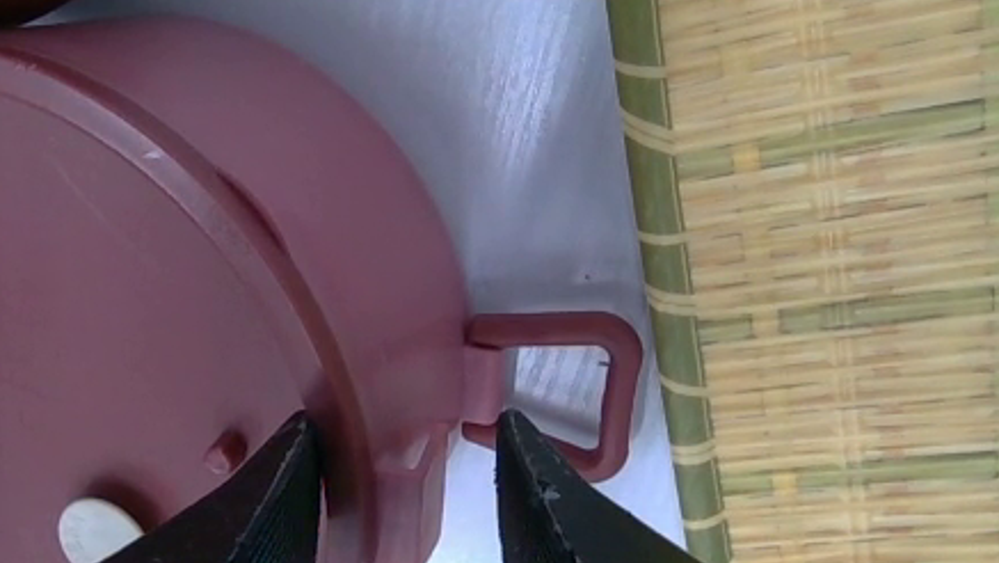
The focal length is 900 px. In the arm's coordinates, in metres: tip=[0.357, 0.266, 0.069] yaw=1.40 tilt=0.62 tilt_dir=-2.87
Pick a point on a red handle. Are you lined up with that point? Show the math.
Red handle: at (565, 328)
Spot straight below the gripper: (467, 343)
Offset right in the image ~ 0.019 m
Offset up in the image ~ 0.002 m
Image right, in the arm's axes = (cos(yaw), sin(yaw)) = (cos(1.40), sin(1.40)) = (0.170, 0.985)
Image up, in the arm's axes = (-sin(yaw), cos(yaw)) = (-0.985, 0.170)
Move = offset right * image right + offset up * image up = 0.019 * (0.170, 0.985) + 0.002 * (-0.985, 0.170) = (0.001, 0.019) m
Target = tip + move = (0.357, 0.266) + (0.001, 0.019) = (0.358, 0.285) m
Distance to move = sqrt(0.001**2 + 0.019**2) = 0.019 m
Lined up (within 0.02 m)? 0.019 < 0.02, so yes
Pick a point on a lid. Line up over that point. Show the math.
Lid: at (37, 319)
Spot straight below the gripper: (467, 343)
Offset right in the image ~ -0.077 m
Offset up in the image ~ 0.008 m
Image right, in the arm's axes = (cos(yaw), sin(yaw)) = (cos(1.40), sin(1.40)) = (0.170, 0.985)
Image up, in the arm's axes = (-sin(yaw), cos(yaw)) = (-0.985, 0.170)
Move = offset right * image right + offset up * image up = -0.077 * (0.170, 0.985) + 0.008 * (-0.985, 0.170) = (-0.021, -0.074) m
Target = tip + move = (0.357, 0.266) + (-0.021, -0.074) = (0.336, 0.192) m
Distance to move = sqrt((-0.021)**2 + (-0.074)**2) = 0.077 m
Lined up before moving (within 0.02 m)? 0.077 >= 0.02, so no
